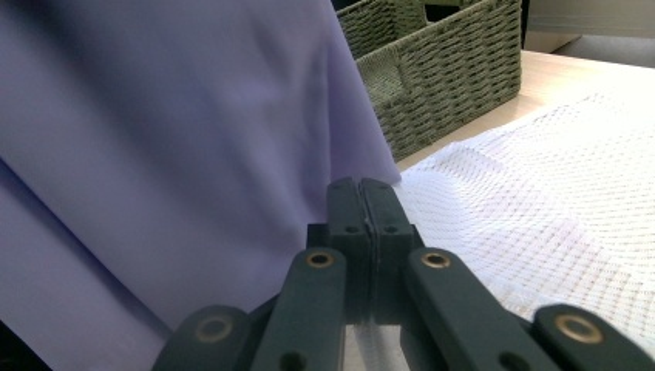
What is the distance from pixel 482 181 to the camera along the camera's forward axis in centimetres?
30.2

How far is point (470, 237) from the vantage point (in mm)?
261

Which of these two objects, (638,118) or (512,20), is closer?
(638,118)

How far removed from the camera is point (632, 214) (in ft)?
0.762

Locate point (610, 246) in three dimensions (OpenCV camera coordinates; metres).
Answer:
(0.187, 0.041, 0.219)

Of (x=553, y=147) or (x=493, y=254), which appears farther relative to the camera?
(x=553, y=147)

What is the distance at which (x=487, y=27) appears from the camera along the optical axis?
1.118 feet

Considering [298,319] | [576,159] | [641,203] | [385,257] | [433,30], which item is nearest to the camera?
[298,319]

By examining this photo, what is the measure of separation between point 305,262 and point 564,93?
0.417 metres

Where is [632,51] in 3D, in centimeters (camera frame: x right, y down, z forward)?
(121.8, -53.0, 133.1)

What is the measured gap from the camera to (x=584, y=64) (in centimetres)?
39.7

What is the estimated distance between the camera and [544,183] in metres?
0.278

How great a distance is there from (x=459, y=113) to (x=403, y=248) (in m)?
0.335

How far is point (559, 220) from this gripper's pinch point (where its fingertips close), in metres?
0.212

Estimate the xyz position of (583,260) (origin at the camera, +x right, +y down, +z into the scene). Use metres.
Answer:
(0.168, 0.050, 0.219)

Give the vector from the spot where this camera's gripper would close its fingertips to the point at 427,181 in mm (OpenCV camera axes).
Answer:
(88, -10, 213)

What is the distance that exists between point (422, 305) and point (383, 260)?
18 mm

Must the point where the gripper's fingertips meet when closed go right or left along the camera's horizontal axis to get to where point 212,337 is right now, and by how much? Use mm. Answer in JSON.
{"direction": "left", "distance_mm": 27}

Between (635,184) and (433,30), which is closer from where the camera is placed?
(635,184)

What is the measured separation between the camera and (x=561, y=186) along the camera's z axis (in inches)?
10.63

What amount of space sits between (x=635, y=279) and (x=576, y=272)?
0.028 m

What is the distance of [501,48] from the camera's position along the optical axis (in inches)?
14.12

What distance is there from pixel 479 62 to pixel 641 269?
0.786 ft

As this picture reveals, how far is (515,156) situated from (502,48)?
12.9 cm

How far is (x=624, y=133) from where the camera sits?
29.1cm

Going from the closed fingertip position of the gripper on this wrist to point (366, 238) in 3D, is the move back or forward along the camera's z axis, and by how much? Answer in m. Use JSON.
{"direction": "back", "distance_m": 0.033}

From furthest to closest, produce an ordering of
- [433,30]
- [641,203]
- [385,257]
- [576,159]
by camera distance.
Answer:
[433,30], [576,159], [641,203], [385,257]
